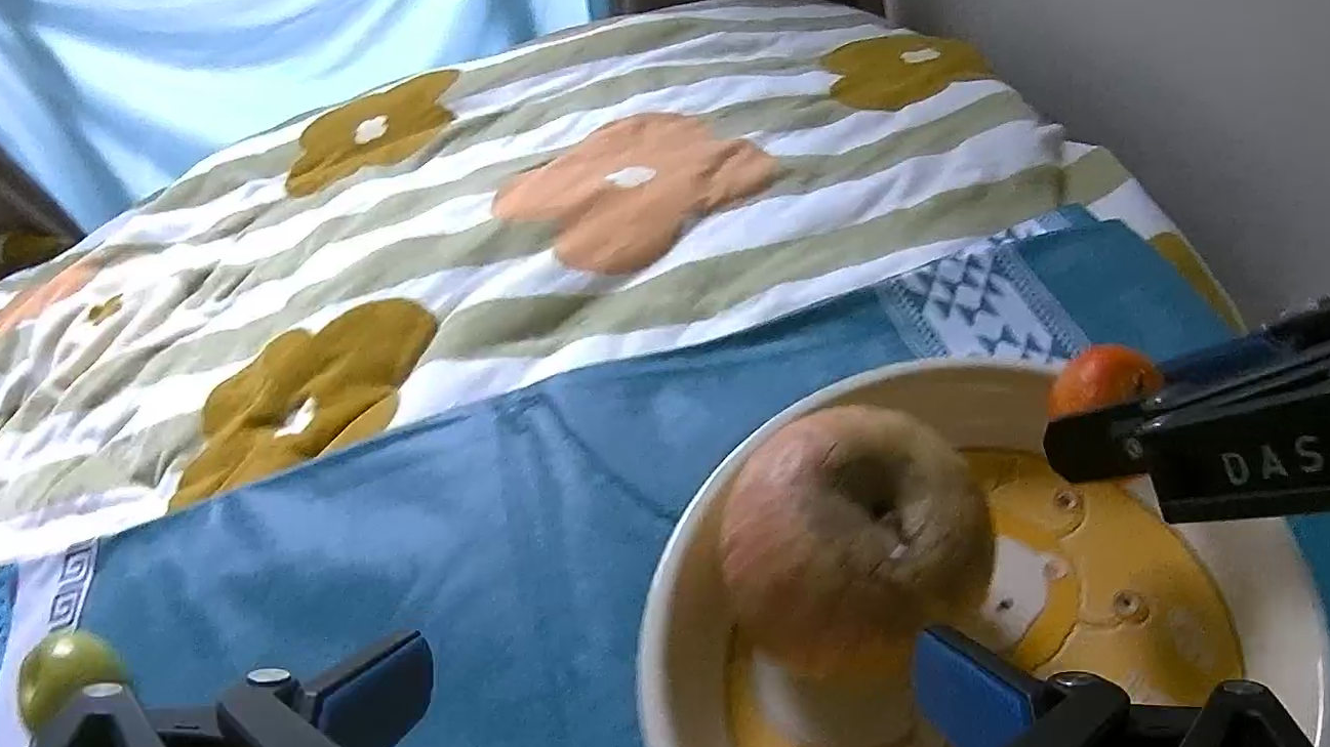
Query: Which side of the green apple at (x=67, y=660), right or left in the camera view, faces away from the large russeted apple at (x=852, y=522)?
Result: left
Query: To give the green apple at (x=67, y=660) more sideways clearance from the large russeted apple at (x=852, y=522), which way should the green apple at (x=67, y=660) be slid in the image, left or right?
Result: left
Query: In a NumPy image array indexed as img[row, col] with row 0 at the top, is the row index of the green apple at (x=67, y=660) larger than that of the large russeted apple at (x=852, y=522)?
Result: yes
